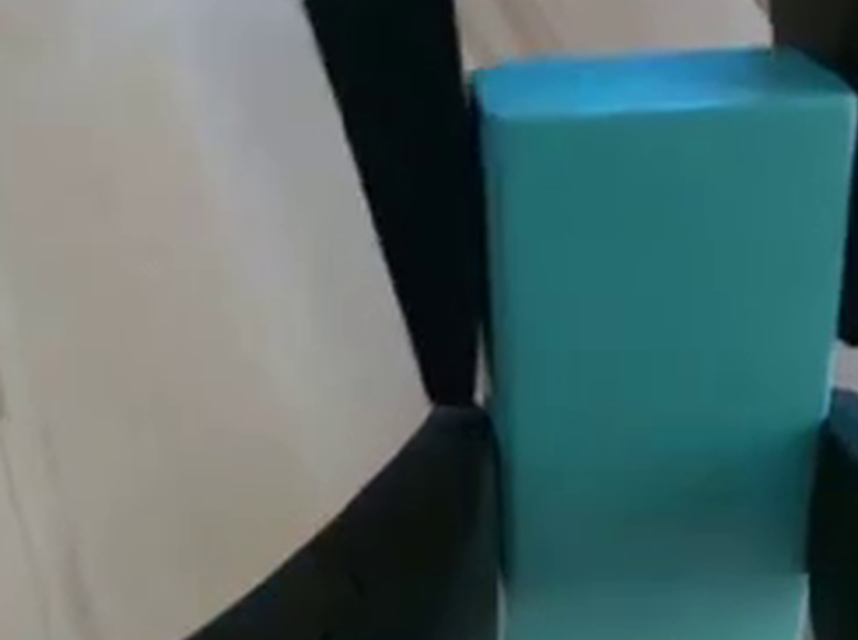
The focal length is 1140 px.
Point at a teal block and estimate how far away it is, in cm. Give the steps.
Location: (670, 159)
Edge pixels: (491, 388), (826, 372)
Apparent span = √((826 - 491)² + (388 - 372)²) = 335 px
True span ≈ 2.8 cm
Distance = focal length × true span / apparent span = 1140 × 2.8 / 335 = 9.5 cm
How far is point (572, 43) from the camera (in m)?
0.266
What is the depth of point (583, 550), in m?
0.101
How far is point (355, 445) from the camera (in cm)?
21.7
